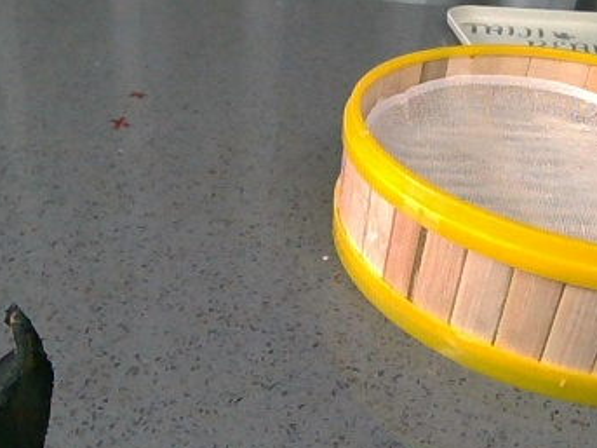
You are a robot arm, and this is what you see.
L/R offset from the jaws to the round wooden steamer basket @ (542,311) (centimeters): right 8.8
gripper approach offset of the round wooden steamer basket @ (542,311) (centimeters): 12.0
